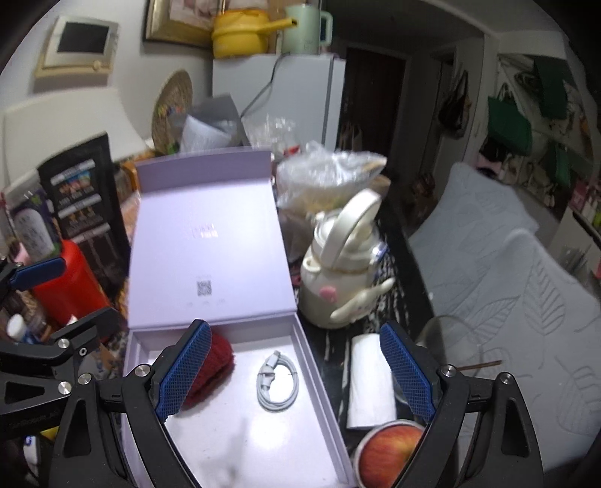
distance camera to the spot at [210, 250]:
30 cm.
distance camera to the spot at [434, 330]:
21 cm.
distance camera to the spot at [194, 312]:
26 cm.
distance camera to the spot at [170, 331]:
25 cm.
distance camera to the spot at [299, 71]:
64 cm.
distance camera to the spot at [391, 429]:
16 cm.
